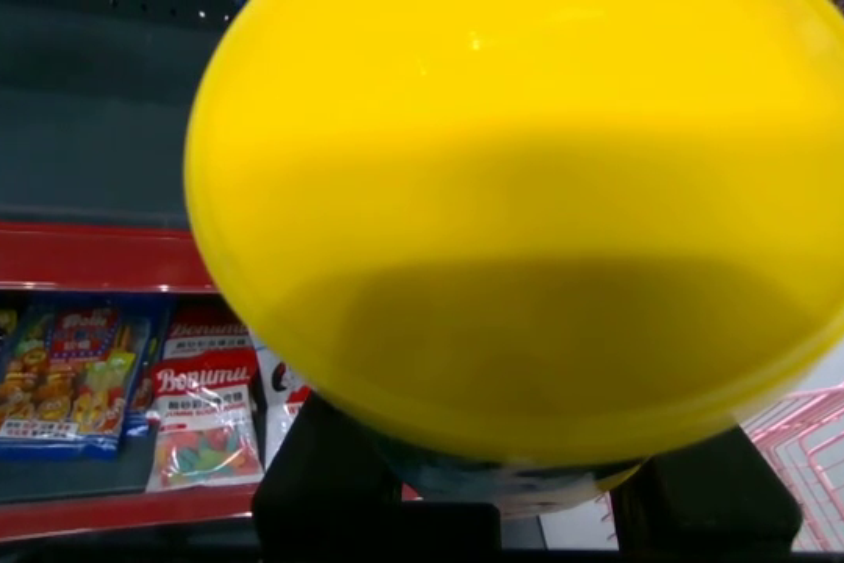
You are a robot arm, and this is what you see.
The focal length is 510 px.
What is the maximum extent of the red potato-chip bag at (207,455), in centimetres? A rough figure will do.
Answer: 16 cm
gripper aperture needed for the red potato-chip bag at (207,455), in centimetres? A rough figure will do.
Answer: 11 cm
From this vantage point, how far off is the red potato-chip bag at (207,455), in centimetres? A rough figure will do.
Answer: 62 cm
